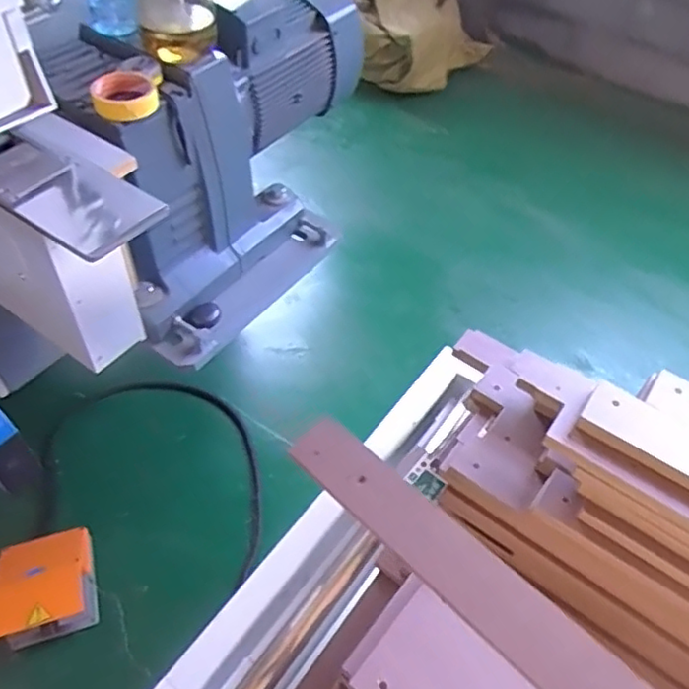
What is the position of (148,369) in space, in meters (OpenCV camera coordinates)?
(-0.533, 0.067, 1.707)

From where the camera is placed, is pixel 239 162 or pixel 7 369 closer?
pixel 239 162

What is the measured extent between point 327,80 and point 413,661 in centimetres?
113.9

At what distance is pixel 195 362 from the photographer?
112.4 cm

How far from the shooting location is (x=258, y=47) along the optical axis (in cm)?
115.3

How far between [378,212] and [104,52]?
116.0 centimetres

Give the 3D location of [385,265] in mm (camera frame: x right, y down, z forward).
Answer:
(139, -265, 2131)

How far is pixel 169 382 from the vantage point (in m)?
1.75

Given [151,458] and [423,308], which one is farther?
[423,308]

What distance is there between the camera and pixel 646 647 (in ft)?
2.20

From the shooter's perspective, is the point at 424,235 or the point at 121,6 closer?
the point at 121,6

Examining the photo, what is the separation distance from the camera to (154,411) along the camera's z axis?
5.649ft

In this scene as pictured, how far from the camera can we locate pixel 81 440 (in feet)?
5.51

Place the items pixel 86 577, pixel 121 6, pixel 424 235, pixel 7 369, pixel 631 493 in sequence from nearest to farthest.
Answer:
pixel 631 493
pixel 121 6
pixel 86 577
pixel 7 369
pixel 424 235

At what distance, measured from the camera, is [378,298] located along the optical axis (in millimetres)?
2147

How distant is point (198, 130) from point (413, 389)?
0.55 metres

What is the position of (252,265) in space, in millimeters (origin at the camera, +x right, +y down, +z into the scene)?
(-183, -157, 1259)

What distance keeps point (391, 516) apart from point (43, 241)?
59.3 centimetres

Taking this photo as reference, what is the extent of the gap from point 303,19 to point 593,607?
3.678 feet

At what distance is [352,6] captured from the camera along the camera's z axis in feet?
4.33

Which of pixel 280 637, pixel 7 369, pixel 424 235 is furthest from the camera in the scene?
pixel 424 235

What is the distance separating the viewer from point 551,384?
707 millimetres

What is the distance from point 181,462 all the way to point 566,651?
1.38m
